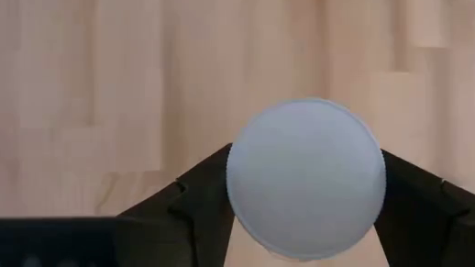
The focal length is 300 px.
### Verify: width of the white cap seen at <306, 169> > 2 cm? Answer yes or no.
yes

